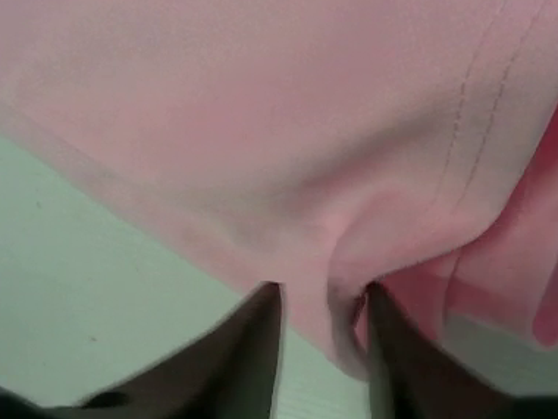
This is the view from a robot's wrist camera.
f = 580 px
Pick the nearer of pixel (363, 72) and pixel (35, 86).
Pixel (363, 72)
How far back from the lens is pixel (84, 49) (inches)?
Around 7.0 in
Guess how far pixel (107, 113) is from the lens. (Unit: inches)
Around 7.1 in
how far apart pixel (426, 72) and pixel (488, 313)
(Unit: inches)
Around 2.7 in
